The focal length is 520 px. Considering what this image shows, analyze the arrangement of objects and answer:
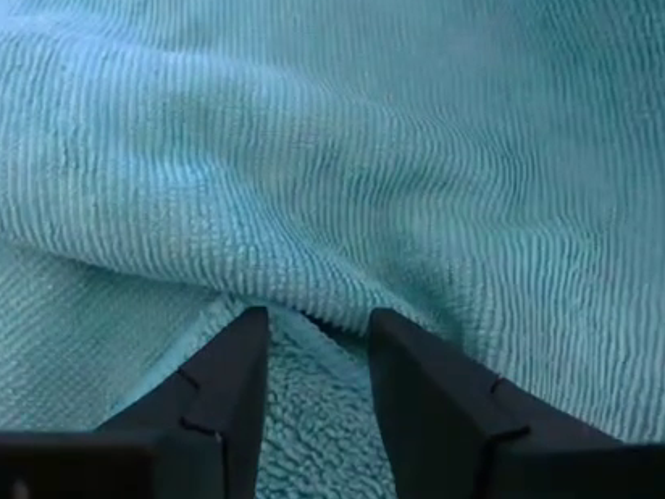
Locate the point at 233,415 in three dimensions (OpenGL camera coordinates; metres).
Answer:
(-0.012, -0.020, -0.062)

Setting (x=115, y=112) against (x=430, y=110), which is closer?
(x=115, y=112)

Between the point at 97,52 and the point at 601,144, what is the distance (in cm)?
11.7

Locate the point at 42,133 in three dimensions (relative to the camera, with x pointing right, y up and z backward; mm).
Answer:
(-61, 25, -104)

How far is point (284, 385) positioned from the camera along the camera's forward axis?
110 millimetres

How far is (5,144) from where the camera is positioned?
0.334 feet

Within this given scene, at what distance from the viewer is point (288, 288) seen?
0.355 ft

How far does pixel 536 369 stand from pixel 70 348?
0.10 metres

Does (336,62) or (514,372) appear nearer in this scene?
(514,372)

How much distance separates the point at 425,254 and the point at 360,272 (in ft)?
0.05

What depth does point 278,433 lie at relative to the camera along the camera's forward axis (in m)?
0.11

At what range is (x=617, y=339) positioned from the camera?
11.8 cm

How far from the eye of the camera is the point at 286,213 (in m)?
0.12

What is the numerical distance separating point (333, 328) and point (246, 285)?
22 millimetres

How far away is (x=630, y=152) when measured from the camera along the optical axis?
12.5cm

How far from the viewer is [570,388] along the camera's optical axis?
11.4cm

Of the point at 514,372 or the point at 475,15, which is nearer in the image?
the point at 514,372

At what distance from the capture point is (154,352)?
4.42 inches

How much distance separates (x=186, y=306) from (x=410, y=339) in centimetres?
5.2

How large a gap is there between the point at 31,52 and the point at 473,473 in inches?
4.72

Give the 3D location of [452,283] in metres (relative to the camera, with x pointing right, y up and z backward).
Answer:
(0.025, -0.007, -0.115)
